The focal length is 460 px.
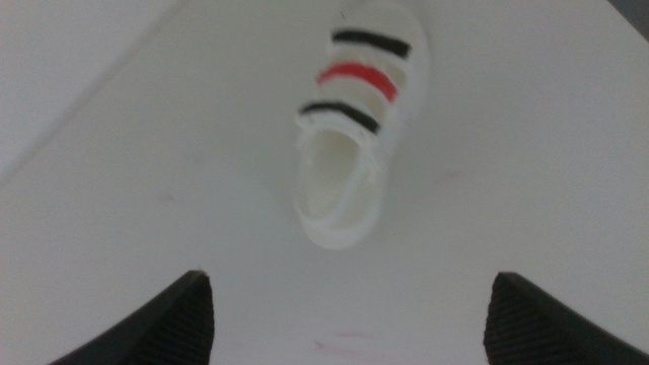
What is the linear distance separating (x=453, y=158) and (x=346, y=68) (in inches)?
2.97

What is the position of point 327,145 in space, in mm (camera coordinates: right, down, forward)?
(4, -19, 220)

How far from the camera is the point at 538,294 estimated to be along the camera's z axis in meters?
0.102

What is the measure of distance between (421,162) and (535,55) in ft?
0.258

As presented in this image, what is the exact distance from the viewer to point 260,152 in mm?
278

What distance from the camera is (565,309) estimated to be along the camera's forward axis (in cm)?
9.5

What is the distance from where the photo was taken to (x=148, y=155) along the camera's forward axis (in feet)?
0.992

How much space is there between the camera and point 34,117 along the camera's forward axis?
0.308 metres

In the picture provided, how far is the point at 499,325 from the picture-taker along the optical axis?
0.362ft

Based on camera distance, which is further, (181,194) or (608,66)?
(181,194)

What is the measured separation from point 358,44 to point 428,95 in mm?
51

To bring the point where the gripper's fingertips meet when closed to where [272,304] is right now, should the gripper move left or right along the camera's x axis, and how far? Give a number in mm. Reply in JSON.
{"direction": "left", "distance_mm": 34}

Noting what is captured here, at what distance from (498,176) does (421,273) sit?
0.209 ft

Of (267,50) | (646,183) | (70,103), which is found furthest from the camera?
(70,103)

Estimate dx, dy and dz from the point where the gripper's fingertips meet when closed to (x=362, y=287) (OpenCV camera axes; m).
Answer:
(0.017, 0.024, 0.132)

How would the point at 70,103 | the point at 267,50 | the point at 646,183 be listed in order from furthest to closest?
1. the point at 70,103
2. the point at 267,50
3. the point at 646,183

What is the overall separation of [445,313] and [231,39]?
20.6cm

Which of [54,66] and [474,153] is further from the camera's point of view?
[54,66]

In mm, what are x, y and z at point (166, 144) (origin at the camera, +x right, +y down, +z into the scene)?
(-98, -26, 299)

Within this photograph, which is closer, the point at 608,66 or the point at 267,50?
the point at 608,66

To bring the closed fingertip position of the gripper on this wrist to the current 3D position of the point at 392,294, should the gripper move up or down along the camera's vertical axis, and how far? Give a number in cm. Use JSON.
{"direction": "down", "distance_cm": 2.7}

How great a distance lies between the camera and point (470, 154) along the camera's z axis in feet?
0.789

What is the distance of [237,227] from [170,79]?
109 millimetres

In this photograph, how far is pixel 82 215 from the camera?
0.315m

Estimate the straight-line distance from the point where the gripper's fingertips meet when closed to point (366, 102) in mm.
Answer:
118

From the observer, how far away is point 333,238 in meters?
0.250

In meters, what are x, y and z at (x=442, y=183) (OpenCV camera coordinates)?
(0.066, -0.001, 0.243)
